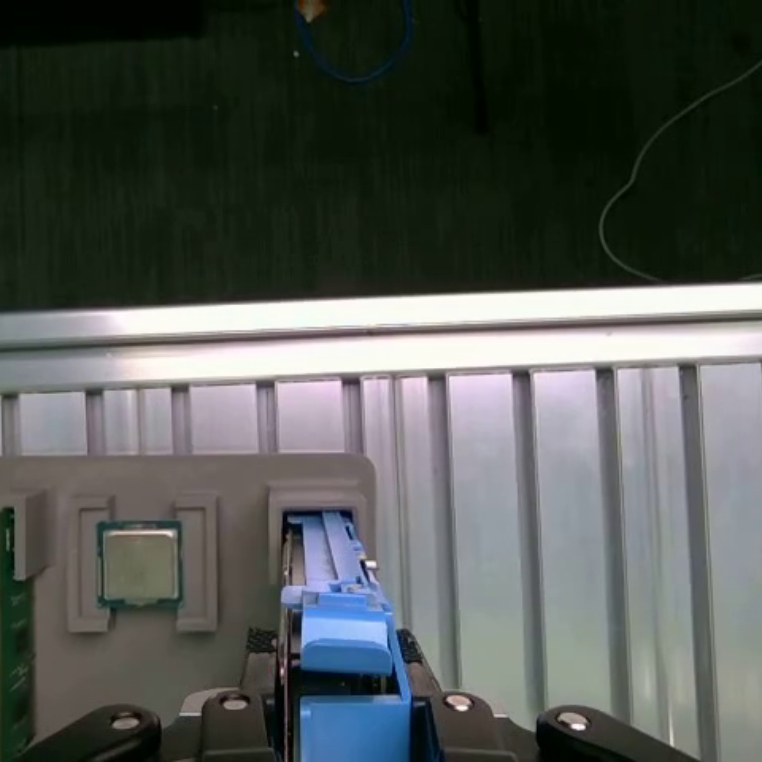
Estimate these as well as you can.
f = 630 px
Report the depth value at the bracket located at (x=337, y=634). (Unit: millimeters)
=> 126
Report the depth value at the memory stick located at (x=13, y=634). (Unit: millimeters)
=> 263
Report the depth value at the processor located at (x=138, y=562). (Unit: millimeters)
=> 268
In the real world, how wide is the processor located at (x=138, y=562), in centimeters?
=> 3.6
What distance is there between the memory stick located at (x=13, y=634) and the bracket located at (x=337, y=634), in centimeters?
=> 19.4
